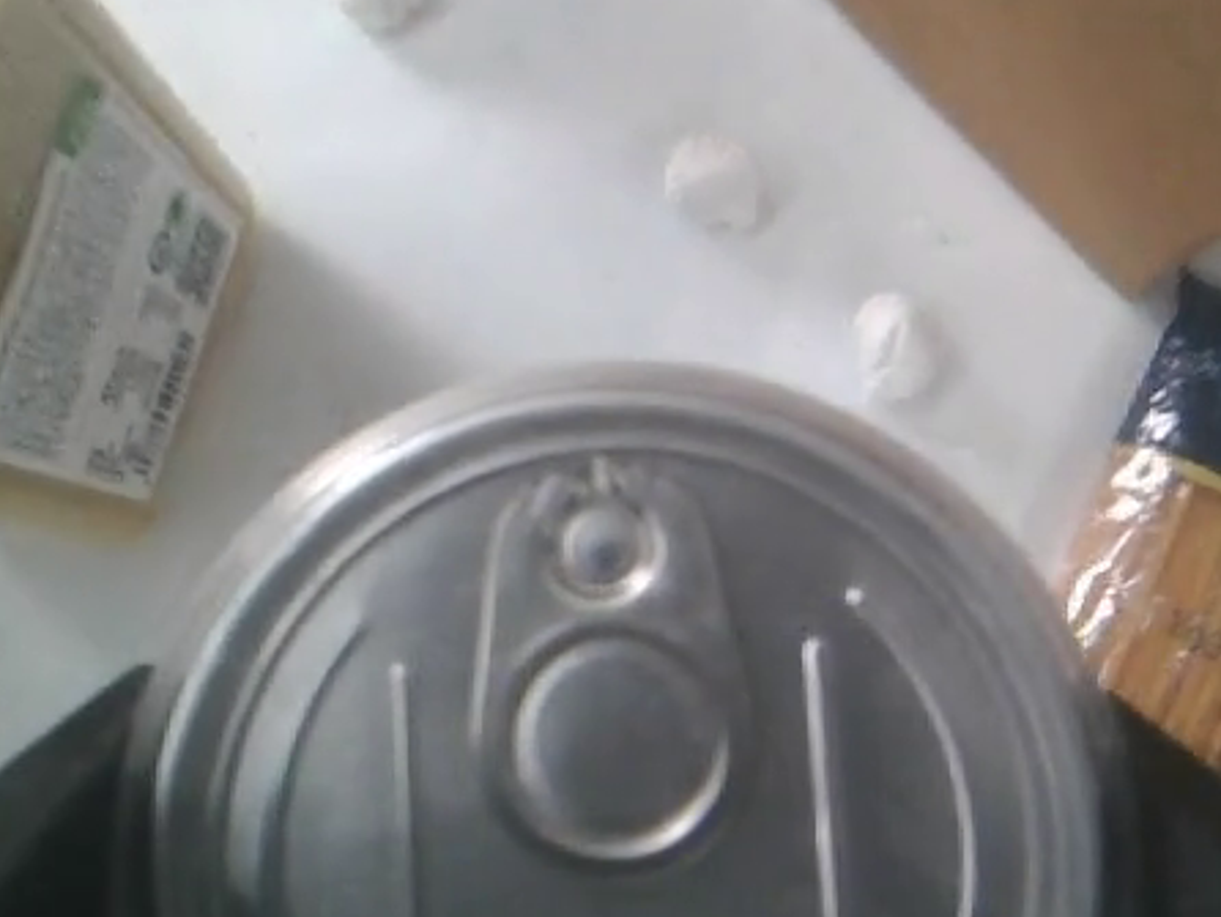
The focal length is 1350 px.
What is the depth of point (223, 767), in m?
0.10
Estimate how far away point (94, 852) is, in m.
0.09
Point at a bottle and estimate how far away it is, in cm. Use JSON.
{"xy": [1, 234], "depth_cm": 18.6}
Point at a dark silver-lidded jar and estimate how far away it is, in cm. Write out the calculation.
Location: (628, 797)
Edges: (132, 780), (1115, 780)
Span in pixels = 1115 - 132 = 983 px
Actual span ≈ 7.3 cm
Depth = focal length × actual span / span in pixels = 1350 × 7.3 / 983 = 10.0 cm
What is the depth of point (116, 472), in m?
0.24
